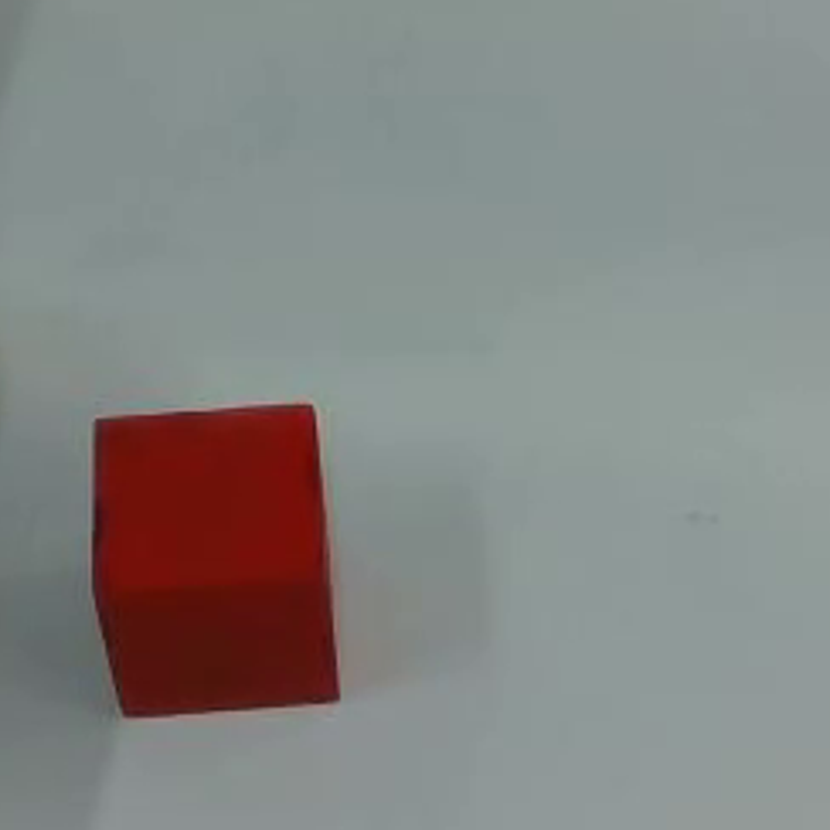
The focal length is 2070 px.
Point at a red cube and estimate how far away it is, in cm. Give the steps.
Location: (209, 539)
Edges: (199, 411), (221, 710)
Apparent span = √((221 − 199)² + (710 − 411)²) = 300 px
True span ≈ 6.7 cm
Depth = focal length × true span ÷ apparent span = 2070 × 6.7 ÷ 300 = 46.2 cm
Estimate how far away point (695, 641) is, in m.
0.47
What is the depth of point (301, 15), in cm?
62.8
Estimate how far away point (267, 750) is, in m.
0.46
